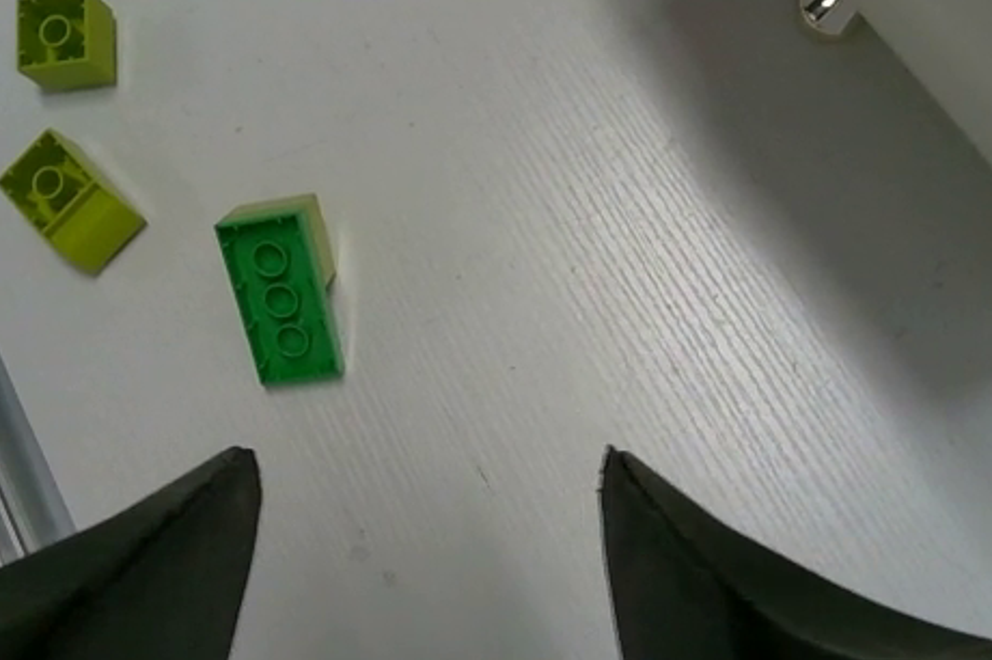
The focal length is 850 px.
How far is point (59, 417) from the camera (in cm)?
34.3
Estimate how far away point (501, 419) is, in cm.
31.7
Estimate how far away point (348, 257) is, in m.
0.332
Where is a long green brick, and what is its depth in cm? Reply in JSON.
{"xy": [274, 244], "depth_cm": 29.9}
